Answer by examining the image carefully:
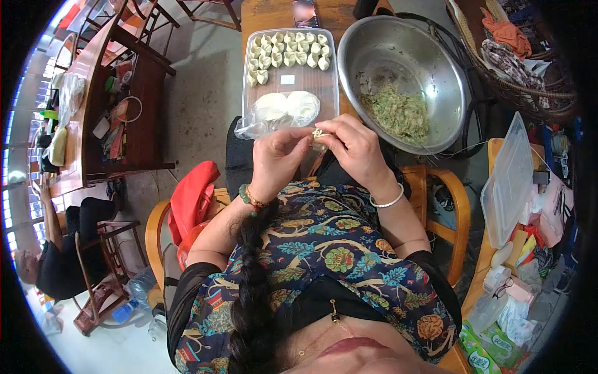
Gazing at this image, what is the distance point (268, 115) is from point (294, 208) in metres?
0.25

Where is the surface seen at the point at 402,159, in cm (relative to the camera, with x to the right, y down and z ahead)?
(64.3, -14.8, 103.6)

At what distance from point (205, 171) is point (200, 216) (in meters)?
0.19

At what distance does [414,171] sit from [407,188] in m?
0.11

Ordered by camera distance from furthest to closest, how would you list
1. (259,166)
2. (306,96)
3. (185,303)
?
1. (306,96)
2. (259,166)
3. (185,303)

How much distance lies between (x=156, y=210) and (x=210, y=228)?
1.387 feet

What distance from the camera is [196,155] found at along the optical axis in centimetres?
105.4

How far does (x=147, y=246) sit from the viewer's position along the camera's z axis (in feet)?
1.63

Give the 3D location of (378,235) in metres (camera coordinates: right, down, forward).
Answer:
(0.130, 0.081, 0.279)

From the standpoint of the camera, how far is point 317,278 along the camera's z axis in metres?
0.20

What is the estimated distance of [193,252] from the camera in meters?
0.33

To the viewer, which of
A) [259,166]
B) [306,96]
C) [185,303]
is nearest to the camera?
[185,303]

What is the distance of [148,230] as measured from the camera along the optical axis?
50.9 centimetres

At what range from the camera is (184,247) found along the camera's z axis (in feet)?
1.55

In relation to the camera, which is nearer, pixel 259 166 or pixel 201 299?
pixel 201 299

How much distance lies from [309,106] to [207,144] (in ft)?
2.79

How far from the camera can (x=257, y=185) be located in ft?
0.91

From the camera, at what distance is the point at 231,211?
0.31 meters

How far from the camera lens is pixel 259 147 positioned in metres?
0.26

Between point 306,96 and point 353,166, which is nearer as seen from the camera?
point 353,166

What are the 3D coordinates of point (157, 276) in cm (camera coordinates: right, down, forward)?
(-50.3, 33.4, 49.6)

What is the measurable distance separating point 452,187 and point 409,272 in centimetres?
48.5
